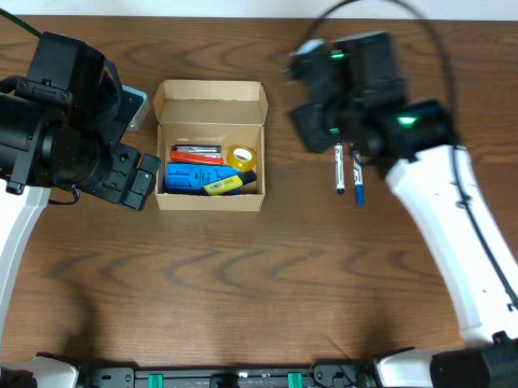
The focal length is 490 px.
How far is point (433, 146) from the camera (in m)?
0.47
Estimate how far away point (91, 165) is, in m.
0.50
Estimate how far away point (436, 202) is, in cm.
45.3
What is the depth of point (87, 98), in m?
0.46
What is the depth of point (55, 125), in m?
0.38
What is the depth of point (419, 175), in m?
0.46
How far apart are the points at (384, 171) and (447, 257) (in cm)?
10.4
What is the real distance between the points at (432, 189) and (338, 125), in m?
0.18
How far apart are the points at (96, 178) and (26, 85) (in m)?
0.13
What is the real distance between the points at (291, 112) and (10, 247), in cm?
41.2
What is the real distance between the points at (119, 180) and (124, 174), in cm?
0.9
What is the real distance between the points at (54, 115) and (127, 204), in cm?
18.7
